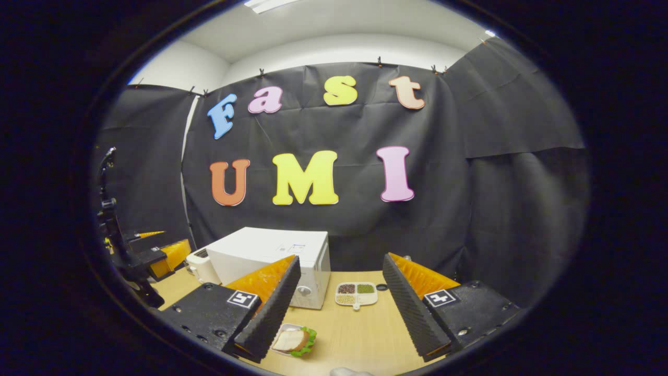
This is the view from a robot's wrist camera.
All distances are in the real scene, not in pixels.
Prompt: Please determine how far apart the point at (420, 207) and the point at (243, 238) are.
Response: about 33.3 inches

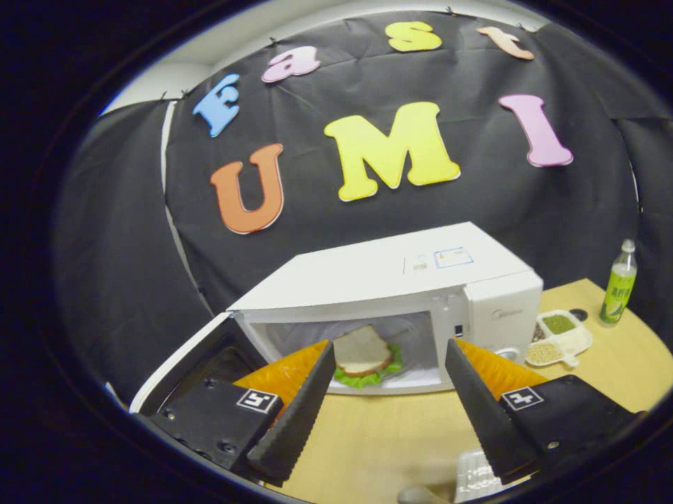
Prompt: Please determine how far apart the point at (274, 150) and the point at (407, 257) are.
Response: about 22.9 inches

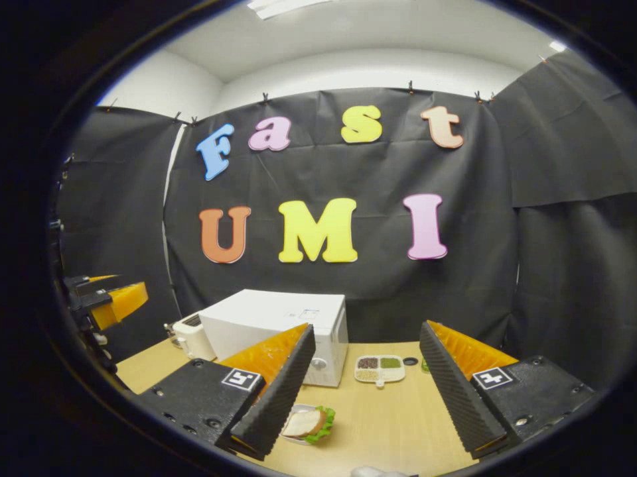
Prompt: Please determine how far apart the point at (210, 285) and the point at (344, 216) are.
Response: about 32.5 inches

